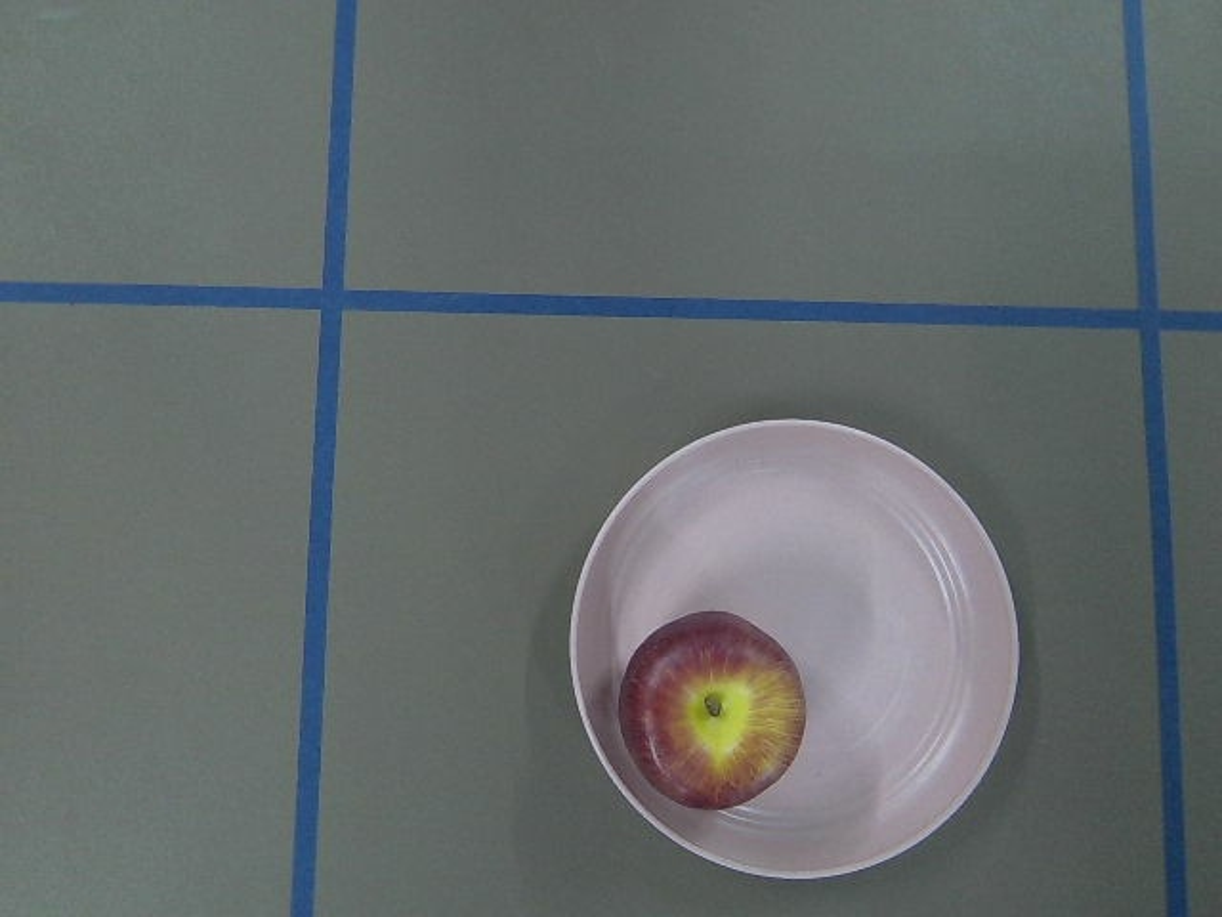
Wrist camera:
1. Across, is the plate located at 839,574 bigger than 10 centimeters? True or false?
True.
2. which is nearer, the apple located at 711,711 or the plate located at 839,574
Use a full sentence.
Comparing the apple located at 711,711 and the plate located at 839,574, the smaller distance from the camera belongs to the apple.
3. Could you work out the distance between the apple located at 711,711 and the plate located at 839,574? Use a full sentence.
The distance of the apple located at 711,711 from the plate located at 839,574 is about 0.109 meters.
